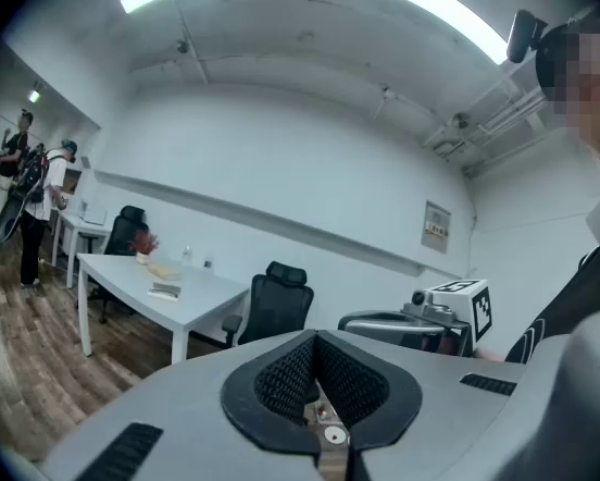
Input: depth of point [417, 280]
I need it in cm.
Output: about 162.4 cm
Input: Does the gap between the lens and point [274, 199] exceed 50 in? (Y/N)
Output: Y
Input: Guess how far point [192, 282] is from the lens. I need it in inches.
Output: about 43.3 in
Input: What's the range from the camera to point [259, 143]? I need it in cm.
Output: about 156.5 cm
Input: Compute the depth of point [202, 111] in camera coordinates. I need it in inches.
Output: about 63.2 in
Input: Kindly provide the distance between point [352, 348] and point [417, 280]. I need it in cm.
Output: about 209.3 cm
